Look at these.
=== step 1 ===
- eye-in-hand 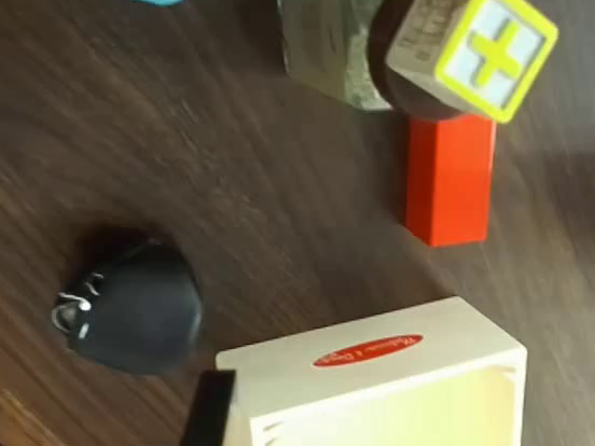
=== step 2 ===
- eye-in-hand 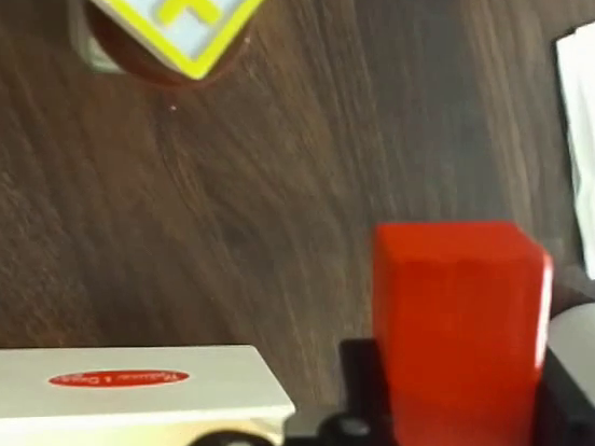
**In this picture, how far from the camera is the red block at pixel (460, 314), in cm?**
14.2 cm

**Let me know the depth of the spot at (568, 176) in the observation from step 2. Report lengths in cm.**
39.8 cm

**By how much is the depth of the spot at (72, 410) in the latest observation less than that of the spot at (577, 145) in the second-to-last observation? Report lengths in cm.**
11.8 cm

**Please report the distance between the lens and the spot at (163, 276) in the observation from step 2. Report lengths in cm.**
34.7 cm

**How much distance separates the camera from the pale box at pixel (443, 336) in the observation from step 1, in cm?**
37.3 cm

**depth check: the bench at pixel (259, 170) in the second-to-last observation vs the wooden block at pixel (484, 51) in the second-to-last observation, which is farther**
the bench

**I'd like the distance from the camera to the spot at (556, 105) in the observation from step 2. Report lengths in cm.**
38.4 cm

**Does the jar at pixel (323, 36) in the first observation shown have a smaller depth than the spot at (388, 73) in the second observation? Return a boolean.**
true

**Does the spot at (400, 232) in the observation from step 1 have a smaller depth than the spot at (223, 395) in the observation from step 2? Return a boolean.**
false

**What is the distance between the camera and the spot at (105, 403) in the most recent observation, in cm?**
29.7 cm

